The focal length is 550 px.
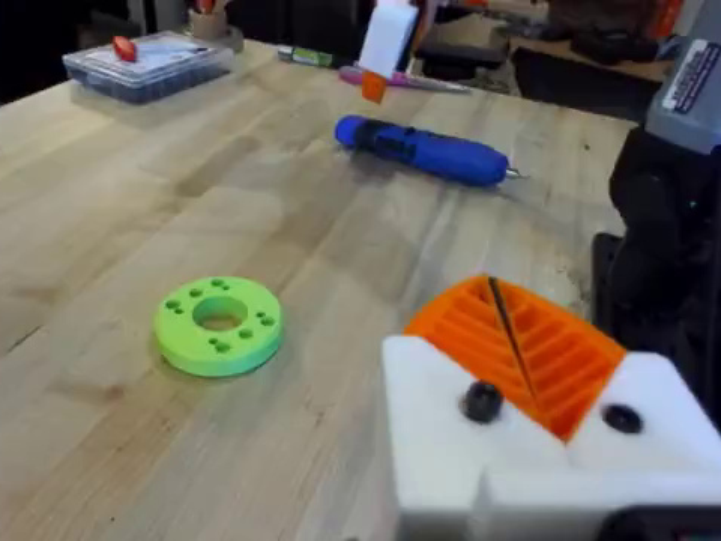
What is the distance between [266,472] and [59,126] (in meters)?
0.521

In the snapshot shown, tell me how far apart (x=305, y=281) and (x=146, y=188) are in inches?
8.33

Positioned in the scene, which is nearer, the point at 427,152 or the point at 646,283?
the point at 646,283

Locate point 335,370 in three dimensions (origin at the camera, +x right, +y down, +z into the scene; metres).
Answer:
(-0.017, 0.070, 0.380)

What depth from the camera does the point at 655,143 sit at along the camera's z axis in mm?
356

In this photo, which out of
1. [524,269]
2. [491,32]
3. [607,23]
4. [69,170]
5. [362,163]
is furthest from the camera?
[607,23]

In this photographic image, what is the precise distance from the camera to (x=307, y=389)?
0.363 m

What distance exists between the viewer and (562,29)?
1810mm

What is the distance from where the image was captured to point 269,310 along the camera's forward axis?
393 millimetres

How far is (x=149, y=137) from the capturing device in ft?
2.080

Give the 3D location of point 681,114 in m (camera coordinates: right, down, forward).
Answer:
(0.199, -0.096, 0.341)

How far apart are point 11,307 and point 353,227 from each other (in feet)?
0.944

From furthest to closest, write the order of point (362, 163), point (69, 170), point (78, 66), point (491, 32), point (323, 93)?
point (491, 32) > point (323, 93) > point (78, 66) > point (362, 163) > point (69, 170)

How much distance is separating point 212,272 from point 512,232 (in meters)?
0.297

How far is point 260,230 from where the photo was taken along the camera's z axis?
508 millimetres

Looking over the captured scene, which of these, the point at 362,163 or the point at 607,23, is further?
the point at 607,23

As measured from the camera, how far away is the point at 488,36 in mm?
1496

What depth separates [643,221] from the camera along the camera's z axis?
377 millimetres

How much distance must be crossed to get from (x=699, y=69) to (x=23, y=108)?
2.296 ft

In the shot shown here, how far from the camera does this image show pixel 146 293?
42.1cm

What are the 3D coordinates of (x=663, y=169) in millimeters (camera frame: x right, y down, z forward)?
(197, -66, 358)

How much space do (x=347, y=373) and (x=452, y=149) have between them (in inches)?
12.62

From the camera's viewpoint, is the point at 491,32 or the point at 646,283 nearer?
the point at 646,283
